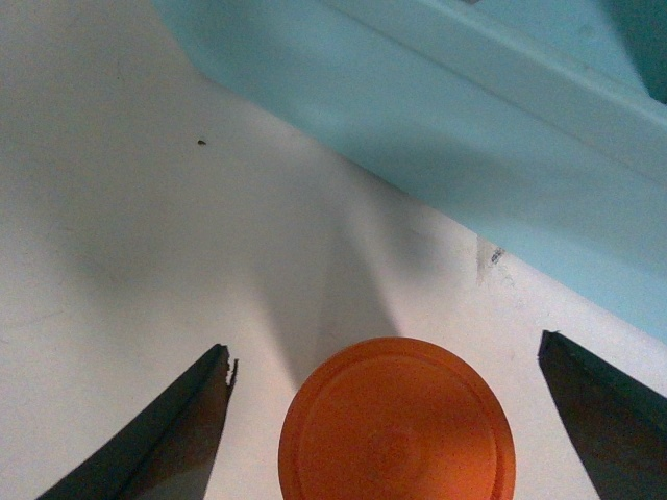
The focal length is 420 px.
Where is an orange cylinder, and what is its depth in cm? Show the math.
Pixel: (396, 422)
Endpoints: (286, 418), (505, 418)
Size in pixels = 505 − 286 = 219 px
Real size ≈ 4.5 cm
Depth = focal length × real size / size in pixels = 420 × 4.5 / 219 = 8.6 cm
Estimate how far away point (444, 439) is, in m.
0.082
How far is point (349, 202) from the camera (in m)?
0.175
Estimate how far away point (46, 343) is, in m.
0.158
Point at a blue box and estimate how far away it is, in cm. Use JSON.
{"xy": [468, 136], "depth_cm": 11.2}
